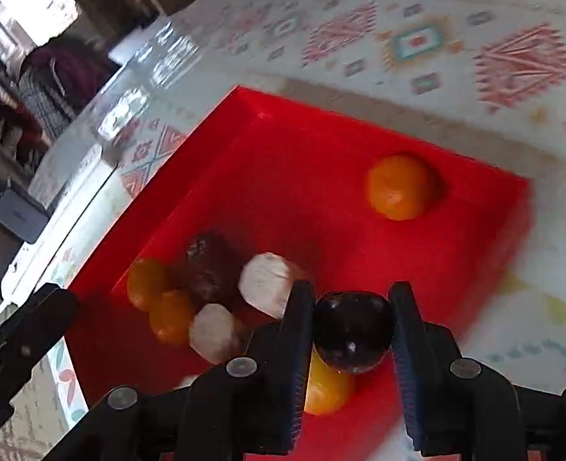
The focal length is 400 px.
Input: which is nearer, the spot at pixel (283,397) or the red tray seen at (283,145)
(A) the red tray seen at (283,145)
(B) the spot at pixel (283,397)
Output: B
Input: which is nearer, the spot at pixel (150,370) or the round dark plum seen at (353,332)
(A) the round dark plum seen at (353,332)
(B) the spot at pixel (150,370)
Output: A
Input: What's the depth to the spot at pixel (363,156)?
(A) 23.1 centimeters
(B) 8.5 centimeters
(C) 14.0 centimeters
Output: A
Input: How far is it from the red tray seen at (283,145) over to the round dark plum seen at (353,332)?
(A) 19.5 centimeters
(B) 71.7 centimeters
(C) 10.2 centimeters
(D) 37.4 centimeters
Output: A
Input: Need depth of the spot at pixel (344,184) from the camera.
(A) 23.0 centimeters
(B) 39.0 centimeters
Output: A
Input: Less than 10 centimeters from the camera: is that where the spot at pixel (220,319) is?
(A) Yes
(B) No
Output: B
